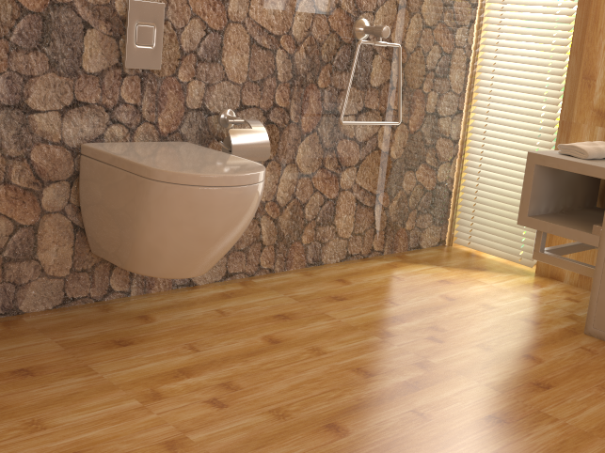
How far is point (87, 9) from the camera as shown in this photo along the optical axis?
7.80 feet

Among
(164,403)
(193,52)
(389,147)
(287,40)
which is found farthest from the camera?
(389,147)

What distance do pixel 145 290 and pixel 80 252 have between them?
277 millimetres

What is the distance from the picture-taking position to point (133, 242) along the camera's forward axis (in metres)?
2.32

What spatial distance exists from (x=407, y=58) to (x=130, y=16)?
1.25 meters

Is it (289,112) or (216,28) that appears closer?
(216,28)

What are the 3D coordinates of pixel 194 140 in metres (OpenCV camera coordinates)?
(-0.35, -0.28, 2.72)

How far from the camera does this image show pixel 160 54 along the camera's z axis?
2.55 meters

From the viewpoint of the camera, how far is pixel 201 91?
270 centimetres

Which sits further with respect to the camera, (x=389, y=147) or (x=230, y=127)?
(x=389, y=147)

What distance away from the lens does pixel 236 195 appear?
2.24m

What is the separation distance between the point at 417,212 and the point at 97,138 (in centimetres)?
155

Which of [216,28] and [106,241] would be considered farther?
[216,28]

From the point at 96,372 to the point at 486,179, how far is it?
207cm

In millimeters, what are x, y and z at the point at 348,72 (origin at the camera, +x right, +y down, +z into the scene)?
(173, -577, 3104)

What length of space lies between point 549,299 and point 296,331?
111cm

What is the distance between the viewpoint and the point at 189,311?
8.73ft

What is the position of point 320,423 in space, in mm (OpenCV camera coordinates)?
(44, 466, 1995)

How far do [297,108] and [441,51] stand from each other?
0.81 m

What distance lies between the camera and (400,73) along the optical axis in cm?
313

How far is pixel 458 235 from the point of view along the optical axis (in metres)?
3.77

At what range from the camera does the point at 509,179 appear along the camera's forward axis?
3545 mm

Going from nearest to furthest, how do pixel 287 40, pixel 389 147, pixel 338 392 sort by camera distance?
1. pixel 338 392
2. pixel 287 40
3. pixel 389 147
